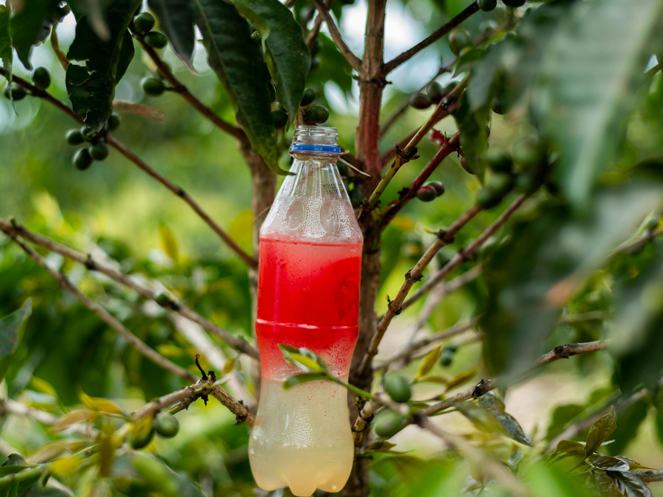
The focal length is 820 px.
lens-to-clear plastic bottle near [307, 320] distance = 19.0 inches
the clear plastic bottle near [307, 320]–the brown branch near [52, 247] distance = 7.4 inches
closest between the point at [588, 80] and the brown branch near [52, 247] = The point at [588, 80]
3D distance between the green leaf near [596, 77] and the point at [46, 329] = 21.5 inches
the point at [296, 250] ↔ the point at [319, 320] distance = 1.7 inches
